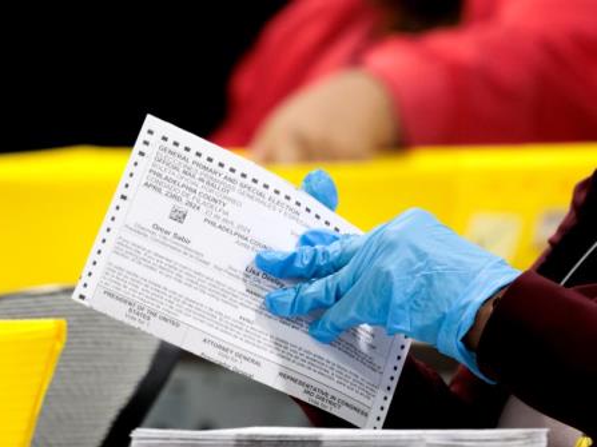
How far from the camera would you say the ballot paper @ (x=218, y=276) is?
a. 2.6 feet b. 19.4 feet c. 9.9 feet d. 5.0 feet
d

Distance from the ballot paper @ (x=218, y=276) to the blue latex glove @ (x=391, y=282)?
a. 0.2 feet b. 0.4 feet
b

